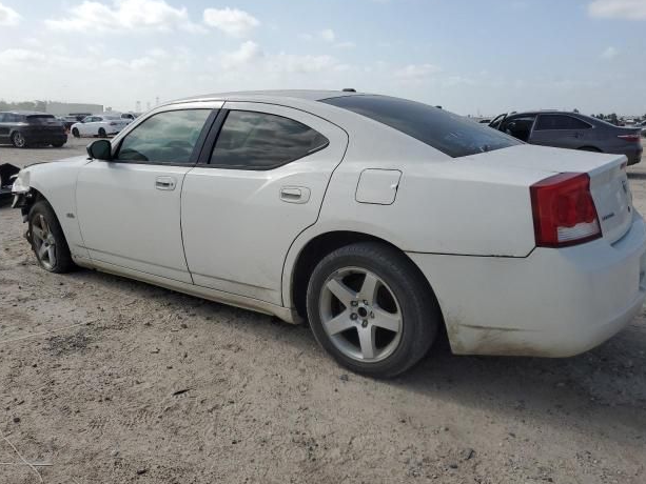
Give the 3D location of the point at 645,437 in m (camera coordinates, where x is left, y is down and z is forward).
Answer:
(-1.39, 0.84, 2.47)

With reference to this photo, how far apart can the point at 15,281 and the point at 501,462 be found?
13.7ft

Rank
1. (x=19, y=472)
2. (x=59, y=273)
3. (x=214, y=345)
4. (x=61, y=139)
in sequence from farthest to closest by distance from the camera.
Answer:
(x=61, y=139) > (x=59, y=273) > (x=214, y=345) > (x=19, y=472)

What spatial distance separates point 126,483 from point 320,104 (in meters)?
2.17

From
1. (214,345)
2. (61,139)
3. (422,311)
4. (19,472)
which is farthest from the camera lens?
(61,139)

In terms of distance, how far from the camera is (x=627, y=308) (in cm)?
263

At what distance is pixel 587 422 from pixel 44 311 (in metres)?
3.52

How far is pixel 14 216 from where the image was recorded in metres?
7.93

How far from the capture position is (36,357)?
3343 millimetres

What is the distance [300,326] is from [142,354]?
1013 millimetres

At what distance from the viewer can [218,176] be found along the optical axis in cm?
345

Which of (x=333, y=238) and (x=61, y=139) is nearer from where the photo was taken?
(x=333, y=238)

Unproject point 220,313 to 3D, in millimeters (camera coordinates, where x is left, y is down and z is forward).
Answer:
(722, 502, 4021)

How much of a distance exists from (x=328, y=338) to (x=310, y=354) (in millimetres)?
308

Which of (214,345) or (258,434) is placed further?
(214,345)

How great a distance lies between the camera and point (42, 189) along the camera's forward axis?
471cm

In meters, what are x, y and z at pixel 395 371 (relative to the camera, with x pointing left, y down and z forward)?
(-0.37, 0.66, 2.91)

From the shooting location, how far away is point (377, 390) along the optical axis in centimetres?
291

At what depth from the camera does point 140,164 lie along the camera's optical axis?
398 centimetres

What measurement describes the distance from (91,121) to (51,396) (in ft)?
121

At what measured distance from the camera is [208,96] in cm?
389

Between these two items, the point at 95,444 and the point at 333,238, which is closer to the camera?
the point at 95,444

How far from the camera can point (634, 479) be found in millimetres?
2200
